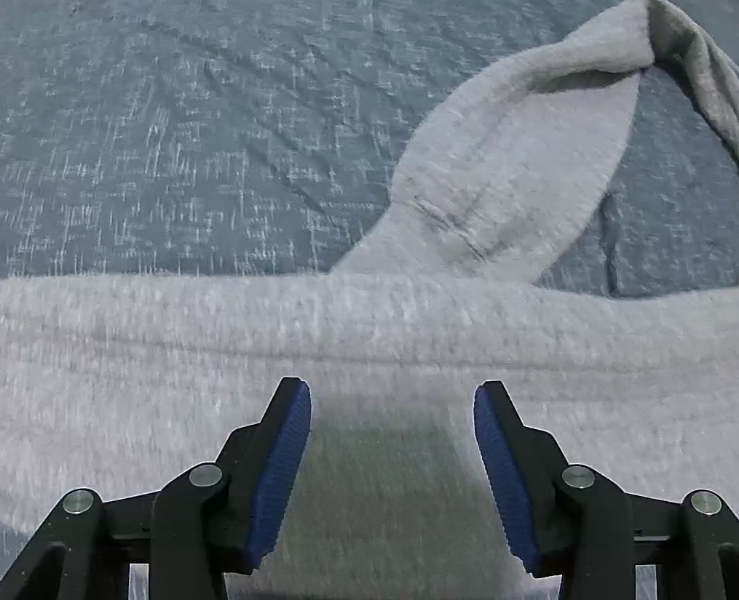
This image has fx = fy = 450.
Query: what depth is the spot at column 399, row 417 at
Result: about 20.9 cm
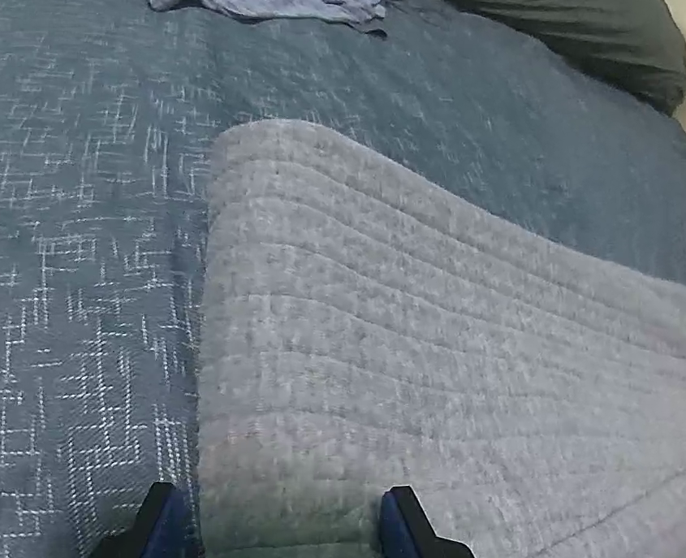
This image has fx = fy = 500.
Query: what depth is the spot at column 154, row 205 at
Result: about 20.1 cm
